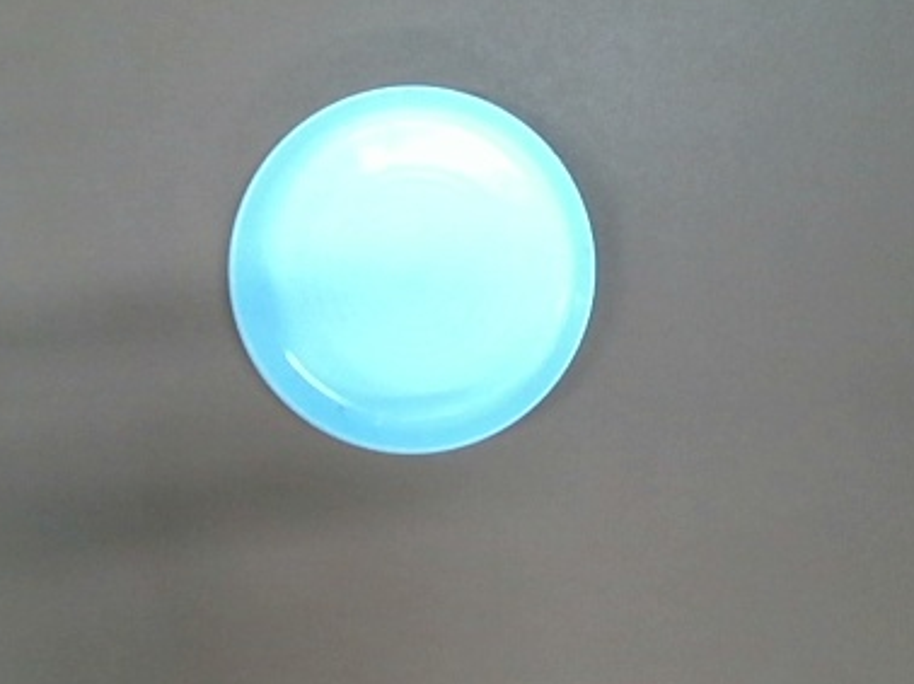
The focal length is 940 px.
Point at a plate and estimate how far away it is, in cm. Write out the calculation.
Position in the image: (414, 271)
Edge pixels: (228, 269), (596, 269)
Apparent span = 596 - 228 = 368 px
Real span: about 18.8 cm
Distance = focal length * real span / apparent span = 940 * 18.8 / 368 = 48.0 cm
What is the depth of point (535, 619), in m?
0.543
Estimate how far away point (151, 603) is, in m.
0.533
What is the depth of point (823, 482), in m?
0.527
